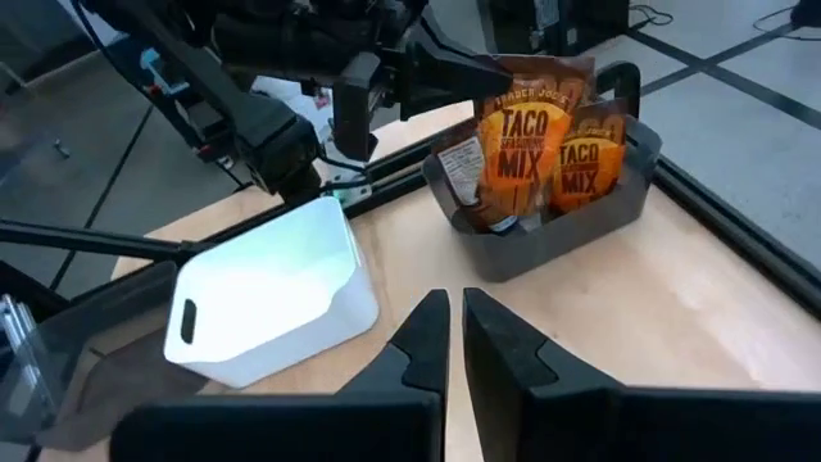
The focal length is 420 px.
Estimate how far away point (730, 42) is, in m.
1.890
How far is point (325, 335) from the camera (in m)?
0.397
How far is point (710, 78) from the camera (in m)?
1.768
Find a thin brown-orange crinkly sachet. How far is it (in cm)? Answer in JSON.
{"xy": [522, 117], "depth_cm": 29.8}
